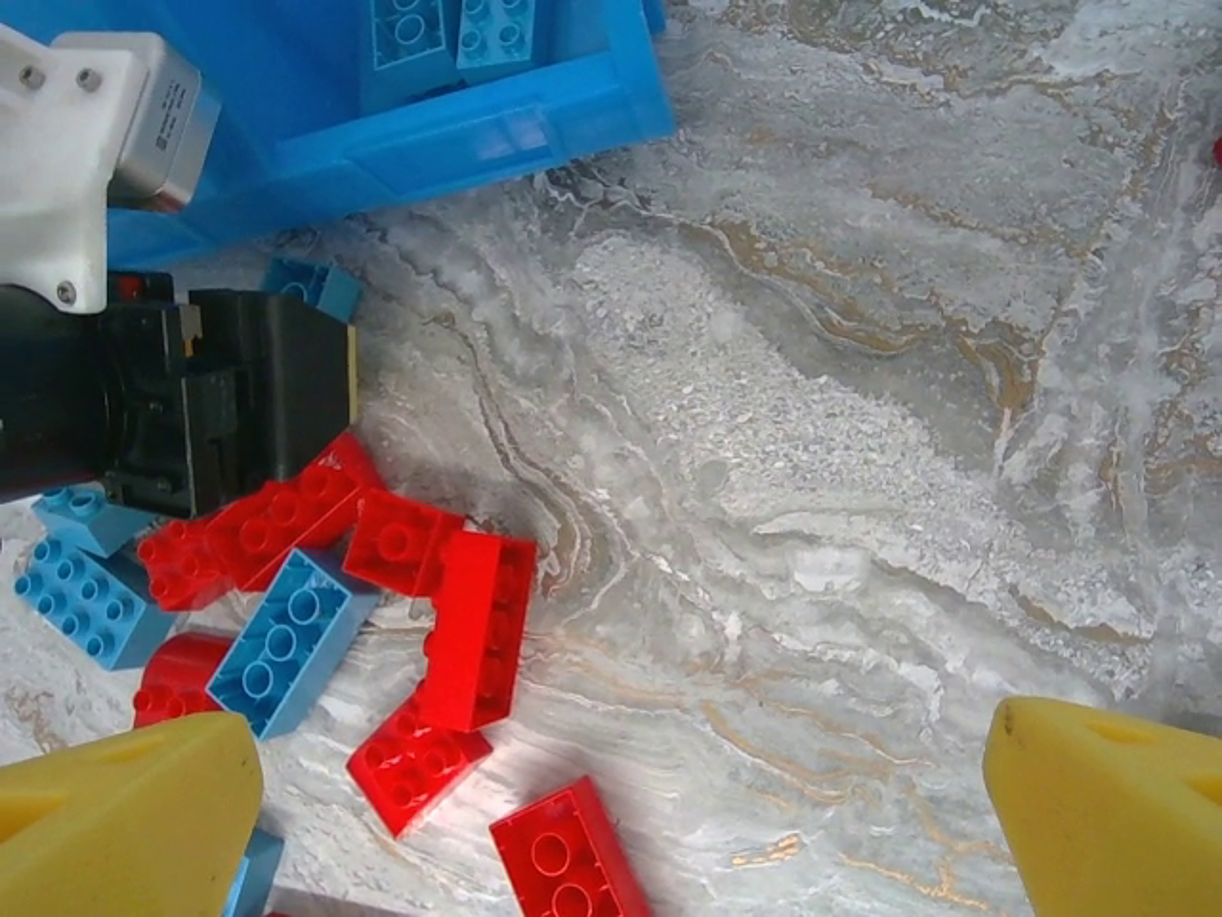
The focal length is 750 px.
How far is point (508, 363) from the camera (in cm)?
29.0
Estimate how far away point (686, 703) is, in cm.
25.2
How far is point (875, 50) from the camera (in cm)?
27.1
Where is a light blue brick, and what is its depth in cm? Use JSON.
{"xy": [503, 33], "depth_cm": 28.4}
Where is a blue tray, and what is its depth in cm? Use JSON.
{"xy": [294, 161], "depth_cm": 26.4}
